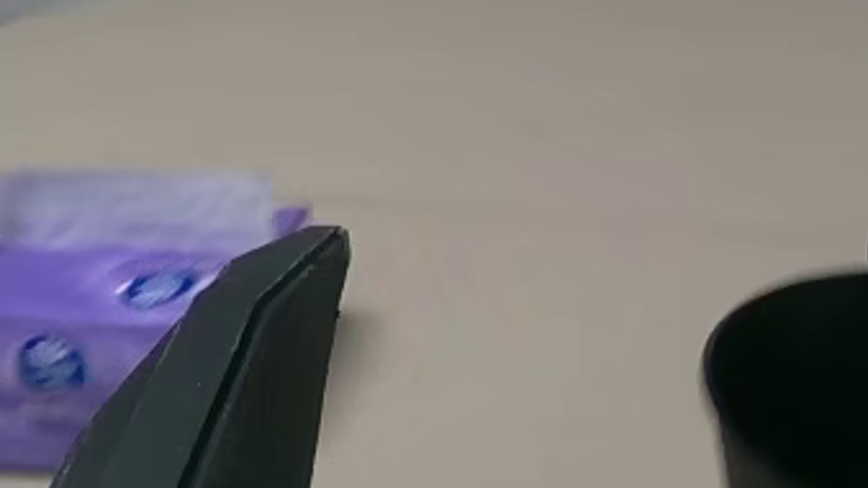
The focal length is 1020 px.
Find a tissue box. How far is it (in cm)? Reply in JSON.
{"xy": [14, 342], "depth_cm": 32.2}
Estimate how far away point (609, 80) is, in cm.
75.6
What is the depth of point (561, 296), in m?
0.45
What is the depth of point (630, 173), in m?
0.58
